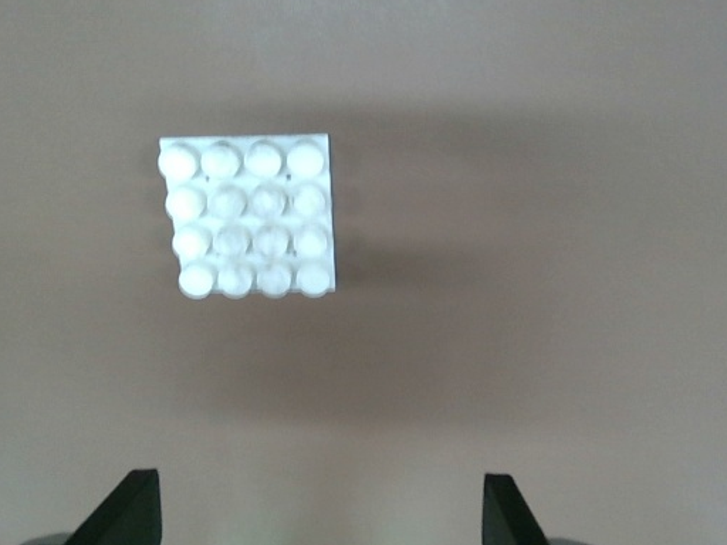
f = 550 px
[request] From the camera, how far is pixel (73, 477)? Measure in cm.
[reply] 55.9
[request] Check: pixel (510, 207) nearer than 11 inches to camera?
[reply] no
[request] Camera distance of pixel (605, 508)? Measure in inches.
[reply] 21.8
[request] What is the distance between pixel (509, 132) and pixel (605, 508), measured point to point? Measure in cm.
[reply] 39.9
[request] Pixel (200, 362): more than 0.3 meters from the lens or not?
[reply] yes
